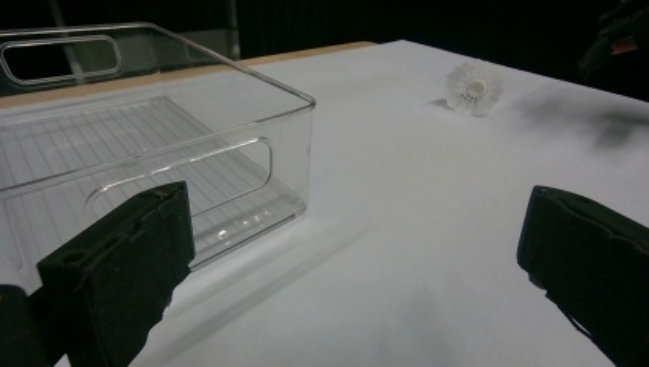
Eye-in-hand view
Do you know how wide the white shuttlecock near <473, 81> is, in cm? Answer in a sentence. The estimated width of the white shuttlecock near <473, 81> is 6.2 centimetres.
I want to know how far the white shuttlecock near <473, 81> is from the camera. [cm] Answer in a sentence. The white shuttlecock near <473, 81> has a depth from the camera of 39.4 centimetres.
